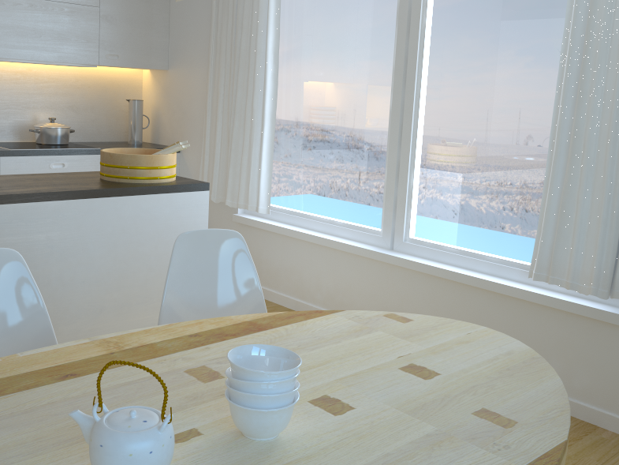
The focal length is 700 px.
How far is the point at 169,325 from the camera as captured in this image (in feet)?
6.67

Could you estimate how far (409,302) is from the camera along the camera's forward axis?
3.96m

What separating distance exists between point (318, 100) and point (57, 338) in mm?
2230

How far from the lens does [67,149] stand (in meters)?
4.80

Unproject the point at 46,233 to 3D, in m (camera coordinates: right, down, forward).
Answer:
(-1.12, 0.00, 2.93)

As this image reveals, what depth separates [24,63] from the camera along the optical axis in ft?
16.6

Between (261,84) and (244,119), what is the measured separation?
0.27 metres

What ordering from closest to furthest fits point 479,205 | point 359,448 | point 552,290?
point 359,448 < point 552,290 < point 479,205

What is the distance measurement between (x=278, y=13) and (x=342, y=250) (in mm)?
1598

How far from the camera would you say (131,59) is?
17.2 ft

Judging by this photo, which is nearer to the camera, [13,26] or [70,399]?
[70,399]

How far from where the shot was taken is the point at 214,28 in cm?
490

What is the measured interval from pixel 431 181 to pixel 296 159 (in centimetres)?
110

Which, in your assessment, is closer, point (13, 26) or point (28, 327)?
point (28, 327)

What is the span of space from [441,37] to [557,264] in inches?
54.1

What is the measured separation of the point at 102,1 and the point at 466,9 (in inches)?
108

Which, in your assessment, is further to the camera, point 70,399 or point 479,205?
point 479,205

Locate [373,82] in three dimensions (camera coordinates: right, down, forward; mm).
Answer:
(378, -887, 4107)

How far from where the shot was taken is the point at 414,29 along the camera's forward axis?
382 cm

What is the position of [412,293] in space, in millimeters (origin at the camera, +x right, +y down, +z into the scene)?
(571, 337, 3939)

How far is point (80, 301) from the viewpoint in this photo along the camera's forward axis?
122 inches

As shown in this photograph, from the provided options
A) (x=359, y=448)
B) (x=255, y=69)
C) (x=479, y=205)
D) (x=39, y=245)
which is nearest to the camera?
(x=359, y=448)

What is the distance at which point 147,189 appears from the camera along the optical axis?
3.24 meters
